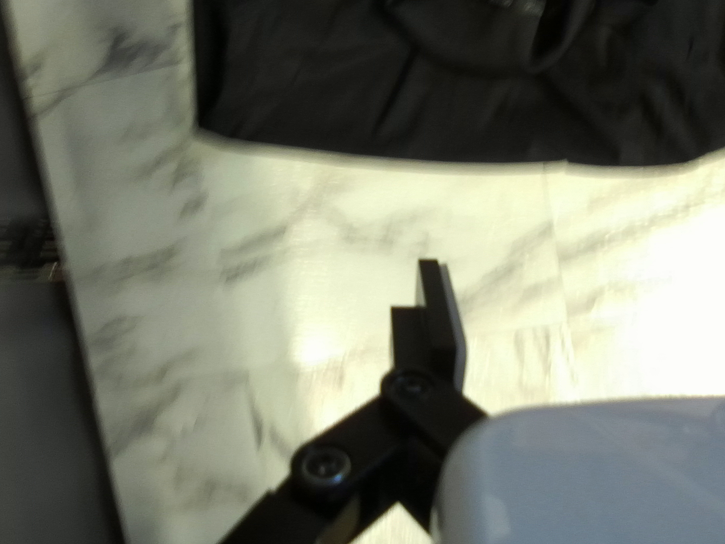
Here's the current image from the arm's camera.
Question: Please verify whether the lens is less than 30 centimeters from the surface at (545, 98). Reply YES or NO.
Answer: NO

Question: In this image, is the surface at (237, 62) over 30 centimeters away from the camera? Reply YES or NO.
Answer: YES

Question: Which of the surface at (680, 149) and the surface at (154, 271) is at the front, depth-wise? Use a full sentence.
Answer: For the surface at (680, 149) versus the surface at (154, 271), closer to the camera is the surface at (680, 149).

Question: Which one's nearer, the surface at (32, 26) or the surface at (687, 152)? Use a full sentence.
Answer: Of the surface at (32, 26) and the surface at (687, 152), the camera is closer to the surface at (687, 152).

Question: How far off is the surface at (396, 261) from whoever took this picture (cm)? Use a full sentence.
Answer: The distance between the lens and the surface at (396, 261) is 50.1 centimeters.

